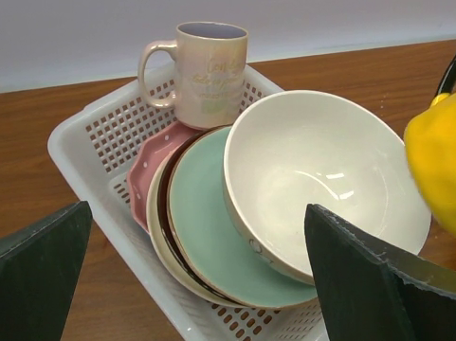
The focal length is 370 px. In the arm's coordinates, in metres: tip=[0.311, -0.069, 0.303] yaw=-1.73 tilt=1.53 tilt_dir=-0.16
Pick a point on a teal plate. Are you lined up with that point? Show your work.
Teal plate: at (224, 260)
Where the gripper would land if lowered vertically: (207, 333)
Gap right in the picture ≈ 0.014 m
Gap up in the picture ≈ 0.063 m
Picture right, in the arm's axes = (cos(yaw), sin(yaw)) = (cos(-1.73), sin(-1.73)) = (-0.159, -0.987)
Picture up, in the arm's axes = (-sin(yaw), cos(yaw)) = (0.987, -0.159)
Move = gap right × picture right + gap up × picture up = 0.014 × (-0.159, -0.987) + 0.063 × (0.987, -0.159) = (0.060, -0.024) m
Goal = tip + move = (0.311, -0.069) + (0.060, -0.024) = (0.371, -0.093) m
Distance to move = √(0.060² + (-0.024)²) = 0.065 m
Lined up (within 0.02 m)? 0.065 ≥ 0.02, so no
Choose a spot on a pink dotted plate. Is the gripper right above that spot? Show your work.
Pink dotted plate: at (155, 150)
Where the gripper would land if lowered vertically: (207, 333)
Gap right in the picture ≈ -0.069 m
Gap up in the picture ≈ 0.225 m
Picture right, in the arm's axes = (cos(yaw), sin(yaw)) = (cos(-1.73), sin(-1.73)) = (-0.159, -0.987)
Picture up, in the arm's axes = (-sin(yaw), cos(yaw)) = (0.987, -0.159)
Move = gap right × picture right + gap up × picture up = -0.069 × (-0.159, -0.987) + 0.225 × (0.987, -0.159) = (0.233, 0.032) m
Goal = tip + move = (0.311, -0.069) + (0.233, 0.032) = (0.544, -0.037) m
Distance to move = √(0.233² + 0.032²) = 0.235 m
Lined up (within 0.02 m)? 0.235 ≥ 0.02, so no
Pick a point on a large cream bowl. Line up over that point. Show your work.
Large cream bowl: at (301, 149)
Where the gripper would land if lowered vertically: (207, 333)
Gap right in the picture ≈ 0.096 m
Gap up in the picture ≈ 0.167 m
Picture right, in the arm's axes = (cos(yaw), sin(yaw)) = (cos(-1.73), sin(-1.73)) = (-0.159, -0.987)
Picture up, in the arm's axes = (-sin(yaw), cos(yaw)) = (0.987, -0.159)
Move = gap right × picture right + gap up × picture up = 0.096 × (-0.159, -0.987) + 0.167 × (0.987, -0.159) = (0.150, -0.121) m
Goal = tip + move = (0.311, -0.069) + (0.150, -0.121) = (0.461, -0.190) m
Distance to move = √(0.150² + (-0.121)²) = 0.193 m
Lined up to begin with (within 0.02 m)? 0.193 ≥ 0.02, so no
